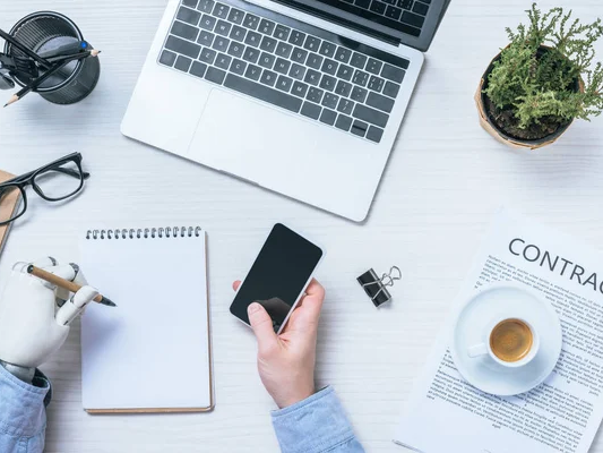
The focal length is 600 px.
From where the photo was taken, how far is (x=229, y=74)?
33.7 inches

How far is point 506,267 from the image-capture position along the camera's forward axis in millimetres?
863

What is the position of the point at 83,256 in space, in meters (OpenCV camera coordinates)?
(-0.32, 0.04, 0.87)

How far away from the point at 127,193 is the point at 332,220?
12.1 inches

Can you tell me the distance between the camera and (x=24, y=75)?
0.79 metres

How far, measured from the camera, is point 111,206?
88cm

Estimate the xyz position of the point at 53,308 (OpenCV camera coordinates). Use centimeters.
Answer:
(-34, 11, 81)

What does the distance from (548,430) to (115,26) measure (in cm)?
86

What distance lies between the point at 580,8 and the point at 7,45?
813 mm

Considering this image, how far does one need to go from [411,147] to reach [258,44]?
0.27 meters

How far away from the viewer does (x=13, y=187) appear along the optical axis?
87 cm

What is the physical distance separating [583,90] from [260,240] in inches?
18.9

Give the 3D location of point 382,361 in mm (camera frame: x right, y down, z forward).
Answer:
(118, 196, 864)

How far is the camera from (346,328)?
868 millimetres

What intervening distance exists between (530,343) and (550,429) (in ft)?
0.46

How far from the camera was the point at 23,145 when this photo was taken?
2.93 feet

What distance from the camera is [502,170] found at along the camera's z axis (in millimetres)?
876

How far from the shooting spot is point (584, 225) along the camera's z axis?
87cm
